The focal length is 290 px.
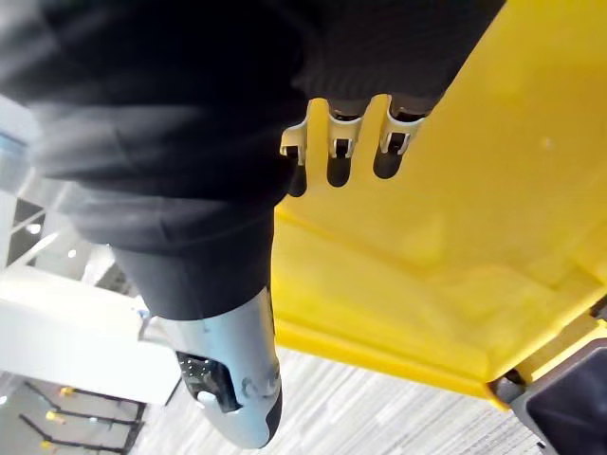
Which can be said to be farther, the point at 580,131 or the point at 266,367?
the point at 580,131

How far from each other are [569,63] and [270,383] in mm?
214

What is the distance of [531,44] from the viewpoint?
0.141 meters

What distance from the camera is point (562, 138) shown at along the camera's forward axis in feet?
0.539

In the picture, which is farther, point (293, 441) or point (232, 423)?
point (293, 441)

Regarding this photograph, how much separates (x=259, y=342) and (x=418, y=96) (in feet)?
0.269

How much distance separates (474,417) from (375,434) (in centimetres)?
31.5

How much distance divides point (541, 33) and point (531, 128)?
0.153 feet

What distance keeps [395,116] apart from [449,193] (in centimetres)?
9.5

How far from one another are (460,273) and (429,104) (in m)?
0.164

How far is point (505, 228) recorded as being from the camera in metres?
0.199

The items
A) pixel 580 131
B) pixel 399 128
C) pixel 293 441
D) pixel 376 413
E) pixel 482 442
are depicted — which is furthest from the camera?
pixel 293 441

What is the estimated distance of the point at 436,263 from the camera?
0.214m

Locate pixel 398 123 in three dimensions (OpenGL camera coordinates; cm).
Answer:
(4.3, 4.7, -11.8)

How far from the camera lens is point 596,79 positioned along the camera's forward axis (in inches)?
5.86

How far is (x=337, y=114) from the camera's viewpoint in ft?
0.383

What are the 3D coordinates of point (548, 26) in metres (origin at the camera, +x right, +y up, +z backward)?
(0.126, 0.105, -0.138)

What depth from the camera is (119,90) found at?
0.133 ft

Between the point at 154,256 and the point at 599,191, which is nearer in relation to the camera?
the point at 154,256

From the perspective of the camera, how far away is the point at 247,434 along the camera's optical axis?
0.245 feet

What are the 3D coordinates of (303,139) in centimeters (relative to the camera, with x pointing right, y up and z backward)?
(0.4, 4.6, -13.5)

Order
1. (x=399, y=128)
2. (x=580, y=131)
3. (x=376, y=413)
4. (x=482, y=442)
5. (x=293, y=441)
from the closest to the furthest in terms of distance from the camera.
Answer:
(x=399, y=128) → (x=580, y=131) → (x=482, y=442) → (x=376, y=413) → (x=293, y=441)

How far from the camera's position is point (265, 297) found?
68mm
